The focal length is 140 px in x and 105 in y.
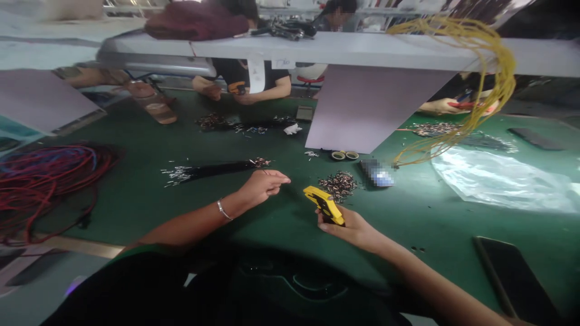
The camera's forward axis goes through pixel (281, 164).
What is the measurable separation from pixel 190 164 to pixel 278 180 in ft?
1.135

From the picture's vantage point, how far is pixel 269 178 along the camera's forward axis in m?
0.306

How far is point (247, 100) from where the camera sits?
66.2 centimetres

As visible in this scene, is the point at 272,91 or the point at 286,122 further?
the point at 272,91

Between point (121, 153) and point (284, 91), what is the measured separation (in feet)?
2.613

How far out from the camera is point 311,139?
0.487 m

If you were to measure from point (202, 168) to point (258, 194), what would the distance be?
27.7 cm

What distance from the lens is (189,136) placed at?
1.873 ft

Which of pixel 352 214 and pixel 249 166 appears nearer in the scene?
pixel 352 214

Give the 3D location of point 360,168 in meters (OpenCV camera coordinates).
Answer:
(0.261, 0.017, 0.472)

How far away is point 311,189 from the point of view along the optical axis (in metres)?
0.276

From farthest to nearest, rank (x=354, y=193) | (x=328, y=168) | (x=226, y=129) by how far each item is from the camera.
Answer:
1. (x=226, y=129)
2. (x=328, y=168)
3. (x=354, y=193)

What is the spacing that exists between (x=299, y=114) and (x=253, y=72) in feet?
1.557

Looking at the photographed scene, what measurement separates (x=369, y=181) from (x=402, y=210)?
121mm

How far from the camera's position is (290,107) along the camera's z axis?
2.522ft

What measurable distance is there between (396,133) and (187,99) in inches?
42.53

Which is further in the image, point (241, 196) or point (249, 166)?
point (249, 166)

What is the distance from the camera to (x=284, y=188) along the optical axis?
0.429 meters

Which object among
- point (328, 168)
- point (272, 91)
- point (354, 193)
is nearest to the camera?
point (354, 193)

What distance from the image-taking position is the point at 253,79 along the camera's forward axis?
23.0 cm

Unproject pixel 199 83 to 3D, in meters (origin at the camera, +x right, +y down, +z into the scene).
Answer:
(-0.433, -0.567, 0.758)

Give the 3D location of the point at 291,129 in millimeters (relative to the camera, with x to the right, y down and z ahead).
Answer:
(42, -185, 576)

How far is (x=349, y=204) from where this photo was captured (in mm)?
394
